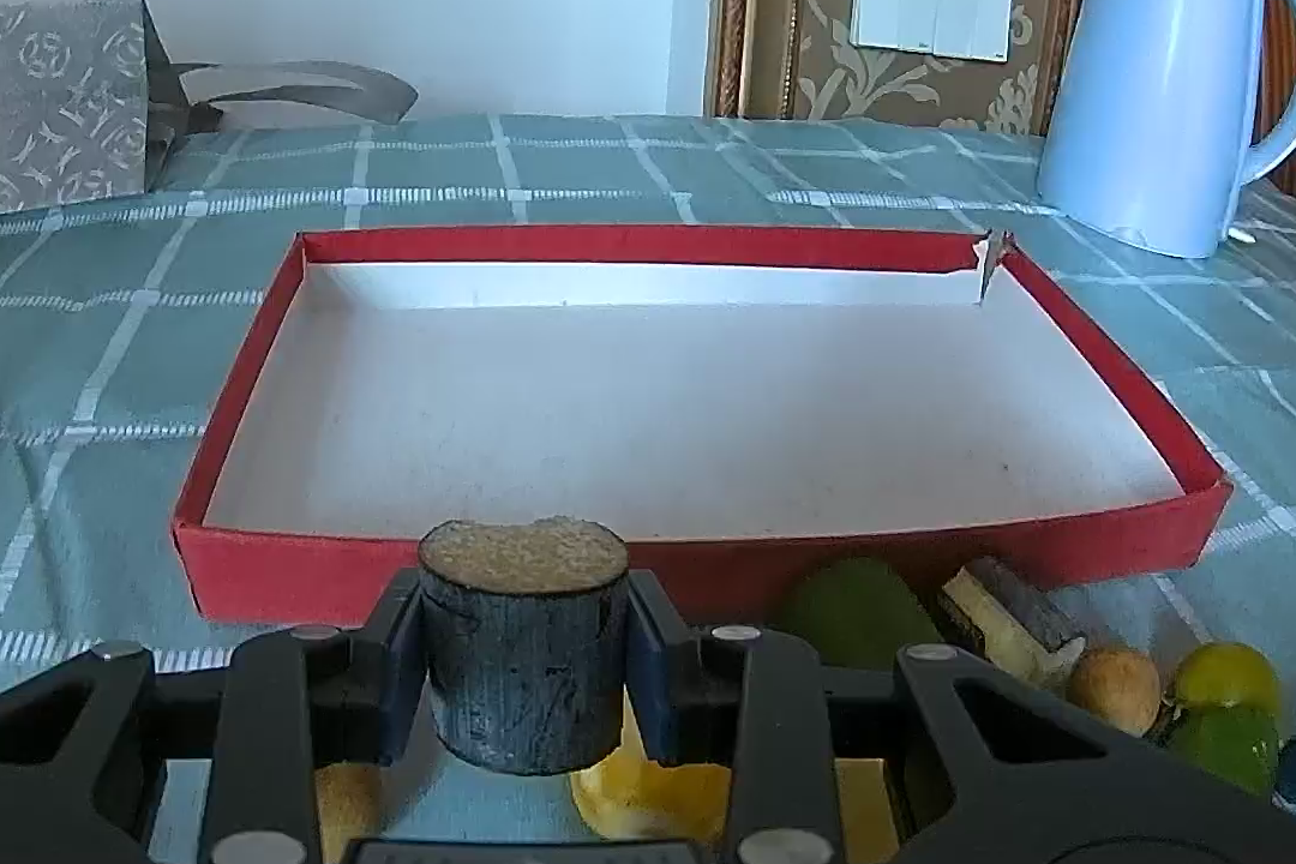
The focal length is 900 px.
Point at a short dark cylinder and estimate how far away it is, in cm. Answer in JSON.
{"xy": [522, 607], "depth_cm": 12.6}
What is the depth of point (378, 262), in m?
0.367
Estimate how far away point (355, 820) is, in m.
0.160
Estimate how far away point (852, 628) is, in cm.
19.4
